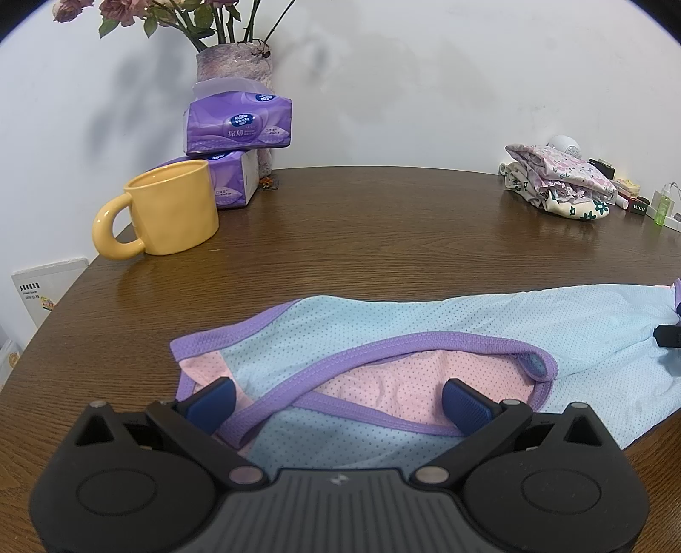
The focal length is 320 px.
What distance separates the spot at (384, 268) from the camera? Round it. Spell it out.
Ten inches
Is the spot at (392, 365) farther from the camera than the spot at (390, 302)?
No
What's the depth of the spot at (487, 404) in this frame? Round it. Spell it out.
Four inches
